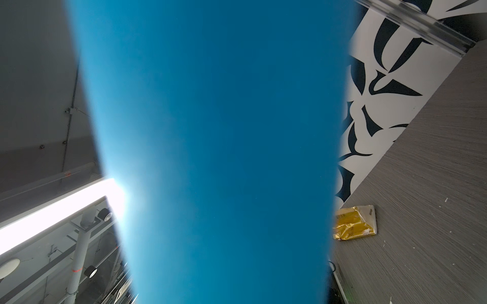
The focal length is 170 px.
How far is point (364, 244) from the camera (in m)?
0.504
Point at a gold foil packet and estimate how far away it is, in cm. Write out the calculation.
Pixel: (355, 224)
Edge pixels: (352, 207), (355, 238)
Span in pixels = √((355 - 352)² + (238 - 207)²) = 31 px
Real span ≈ 9.9 cm
Depth = focal length · real span / span in pixels = 170 · 9.9 / 31 = 54.3 cm
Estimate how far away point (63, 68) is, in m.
2.053
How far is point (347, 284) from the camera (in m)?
0.496
